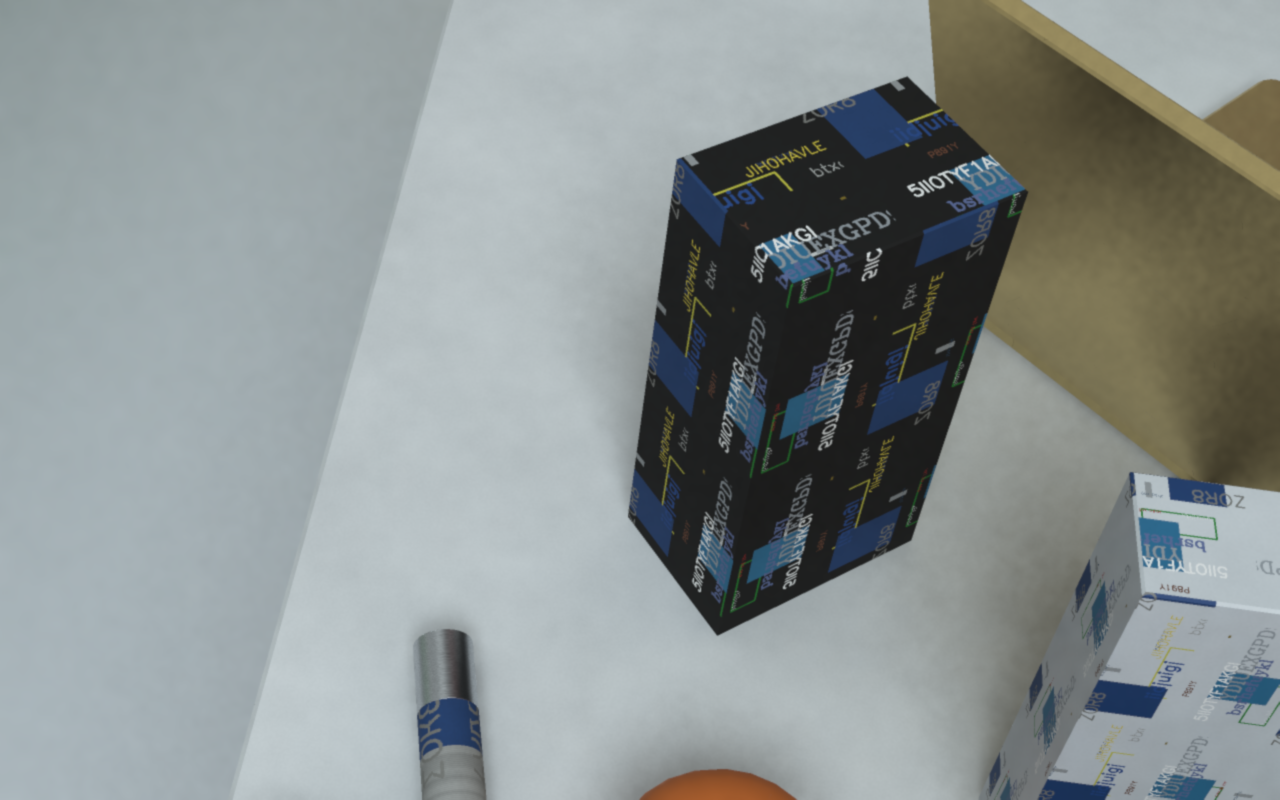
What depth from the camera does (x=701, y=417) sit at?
61.0 centimetres

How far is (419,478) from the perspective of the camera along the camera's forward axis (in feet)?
2.297

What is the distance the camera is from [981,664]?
0.667 meters

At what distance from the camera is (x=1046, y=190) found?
0.643 metres

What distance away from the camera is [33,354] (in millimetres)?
1520

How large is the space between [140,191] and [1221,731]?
1332 mm

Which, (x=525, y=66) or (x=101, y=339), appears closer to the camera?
(x=525, y=66)

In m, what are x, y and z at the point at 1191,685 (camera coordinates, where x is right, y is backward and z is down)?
(0.149, -0.495, 0.077)

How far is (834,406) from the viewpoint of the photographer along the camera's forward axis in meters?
0.592

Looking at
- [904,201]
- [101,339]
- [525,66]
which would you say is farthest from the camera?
[101,339]

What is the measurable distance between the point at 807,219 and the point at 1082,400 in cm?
25.2

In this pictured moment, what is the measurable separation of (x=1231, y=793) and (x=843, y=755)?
5.72 inches

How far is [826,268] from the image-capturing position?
53.3cm

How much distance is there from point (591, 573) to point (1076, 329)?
211 mm

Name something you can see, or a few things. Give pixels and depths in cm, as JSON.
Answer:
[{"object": "box", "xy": [813, 343], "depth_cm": 55.6}]

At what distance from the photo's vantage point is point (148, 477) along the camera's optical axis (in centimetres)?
144.8

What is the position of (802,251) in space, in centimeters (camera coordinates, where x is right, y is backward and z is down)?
(4.8, -53.7, -4.4)

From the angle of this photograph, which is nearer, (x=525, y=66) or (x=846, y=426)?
(x=846, y=426)
